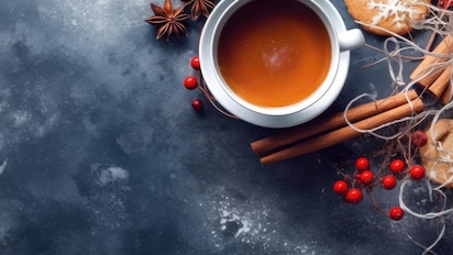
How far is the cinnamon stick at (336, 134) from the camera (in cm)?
75.2
